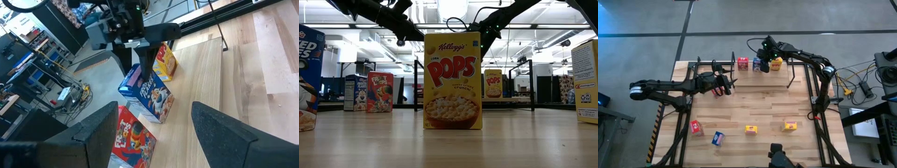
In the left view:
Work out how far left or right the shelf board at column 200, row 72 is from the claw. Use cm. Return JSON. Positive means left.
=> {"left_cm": -13.3}
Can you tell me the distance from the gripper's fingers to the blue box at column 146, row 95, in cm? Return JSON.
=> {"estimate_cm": 21.4}
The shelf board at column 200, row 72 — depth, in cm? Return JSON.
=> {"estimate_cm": 39.6}
